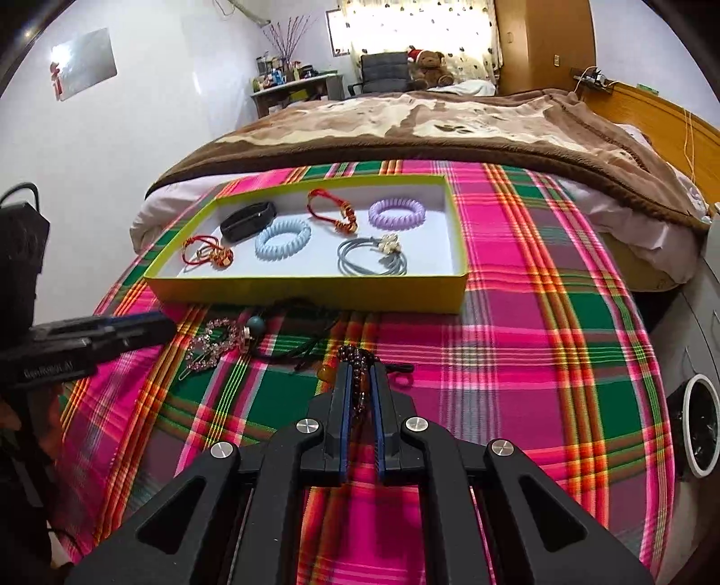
> Give the pixel coordinates of the plaid cloth.
[518, 360]
> Let me know the depth of the tray at pixel [315, 290]. In cm, please.
About 17.5 centimetres
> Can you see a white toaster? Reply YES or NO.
NO
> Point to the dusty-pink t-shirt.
Not in this picture
> Which is farther out, the spot at pixel [542, 438] or the spot at pixel [313, 117]?
The spot at pixel [313, 117]
